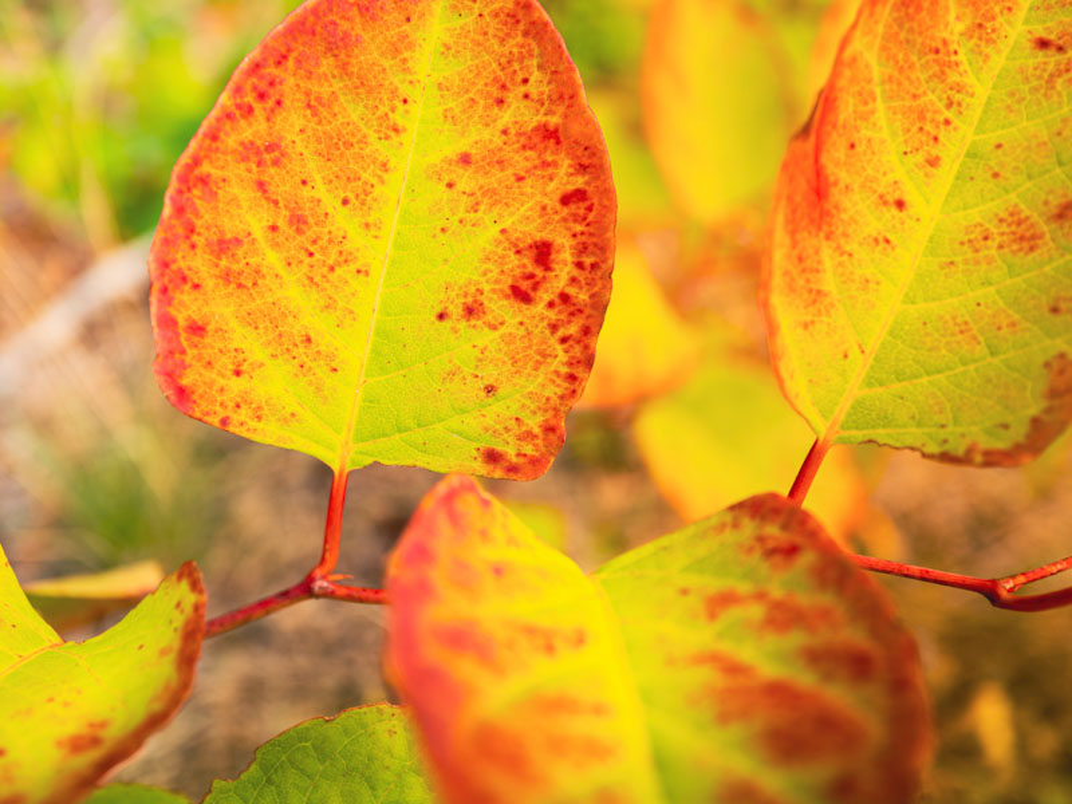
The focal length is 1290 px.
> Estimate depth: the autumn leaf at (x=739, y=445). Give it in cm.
29.4
